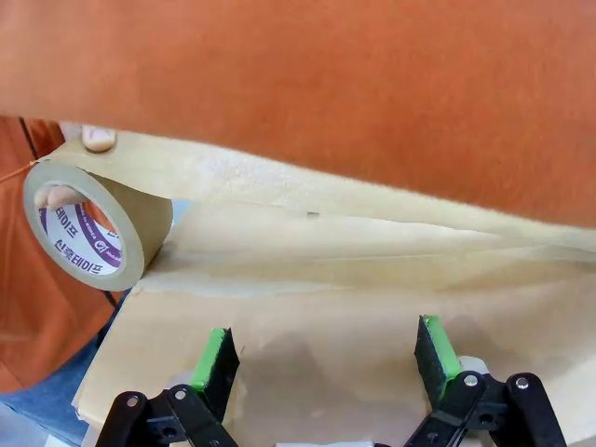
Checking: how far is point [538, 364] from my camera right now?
12.3 centimetres

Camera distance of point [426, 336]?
11.8 centimetres

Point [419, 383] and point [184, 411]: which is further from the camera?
point [419, 383]

